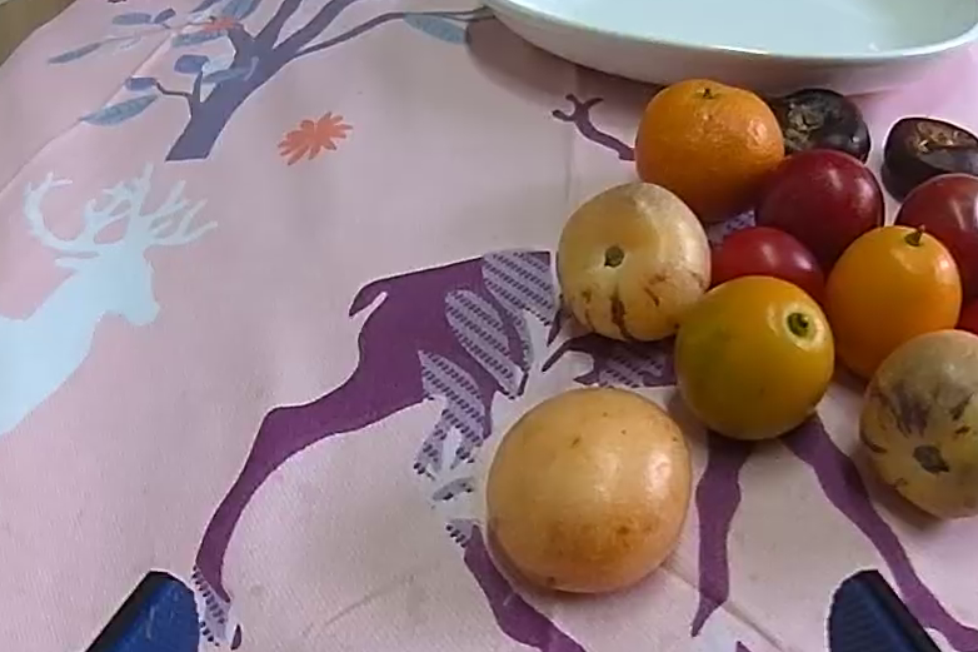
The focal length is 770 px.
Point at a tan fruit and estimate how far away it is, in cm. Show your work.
Pixel: (588, 477)
Edges: (485, 491), (690, 491)
Size in pixels = 690 − 485 = 205 px
Actual size ≈ 4.1 cm
Depth = focal length × actual size / size in pixels = 770 × 4.1 / 205 = 15.4 cm
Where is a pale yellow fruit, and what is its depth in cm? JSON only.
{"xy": [949, 414], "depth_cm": 13.9}
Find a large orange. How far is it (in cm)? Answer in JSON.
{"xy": [707, 138], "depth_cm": 21.3}
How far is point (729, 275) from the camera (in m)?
0.191
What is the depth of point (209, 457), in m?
0.190
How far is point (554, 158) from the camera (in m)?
0.270
